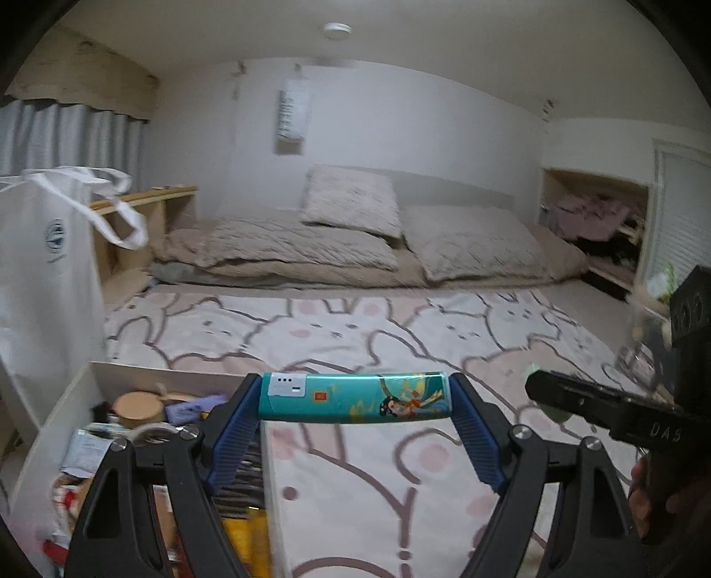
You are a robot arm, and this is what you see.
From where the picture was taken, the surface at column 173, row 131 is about 0.892 m away.
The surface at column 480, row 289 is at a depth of 0.927 m.
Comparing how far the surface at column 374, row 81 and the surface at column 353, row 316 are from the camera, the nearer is the surface at column 353, row 316.
